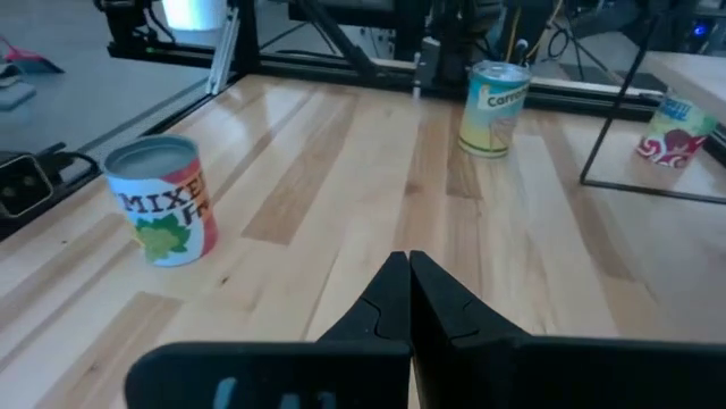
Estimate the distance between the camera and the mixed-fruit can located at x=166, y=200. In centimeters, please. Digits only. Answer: 25.6
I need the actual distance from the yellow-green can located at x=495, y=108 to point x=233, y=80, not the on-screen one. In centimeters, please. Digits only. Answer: 45.0
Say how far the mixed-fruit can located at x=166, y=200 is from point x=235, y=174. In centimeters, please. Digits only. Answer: 15.0
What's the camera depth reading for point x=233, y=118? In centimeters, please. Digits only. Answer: 51.4
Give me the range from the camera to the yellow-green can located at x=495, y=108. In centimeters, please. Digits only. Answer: 42.2
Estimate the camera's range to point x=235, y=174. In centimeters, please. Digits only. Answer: 40.3
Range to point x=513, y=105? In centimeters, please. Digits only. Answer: 42.1
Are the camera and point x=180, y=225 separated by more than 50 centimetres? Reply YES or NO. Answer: NO
